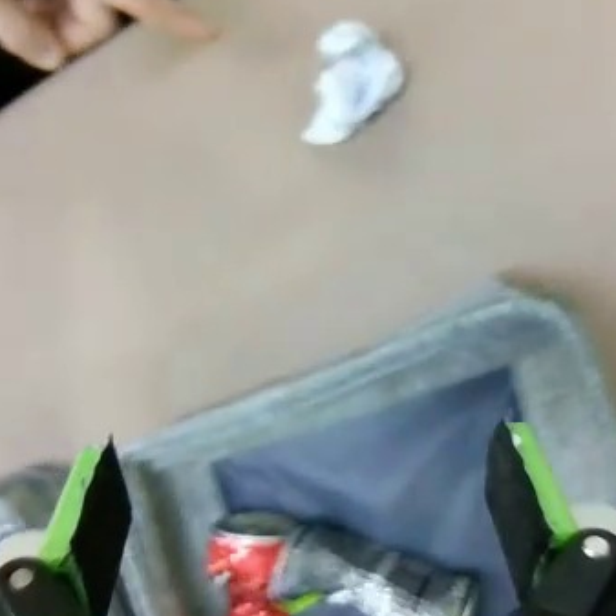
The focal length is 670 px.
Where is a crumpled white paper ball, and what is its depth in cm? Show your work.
Position in the image: (353, 79)
Opposite edges: (348, 137), (366, 25)
Size in the image = √((366 − 348)² + (137 − 25)²) = 113 px
Actual size ≈ 6.7 cm
Depth = focal length × actual size ÷ size in the image = 670 × 6.7 ÷ 113 = 39.7 cm
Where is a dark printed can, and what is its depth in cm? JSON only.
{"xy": [384, 584], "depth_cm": 34.2}
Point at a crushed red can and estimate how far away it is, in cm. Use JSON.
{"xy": [249, 580], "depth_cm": 36.5}
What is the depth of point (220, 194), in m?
0.427
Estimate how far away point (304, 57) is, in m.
0.403
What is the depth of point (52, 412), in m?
0.488
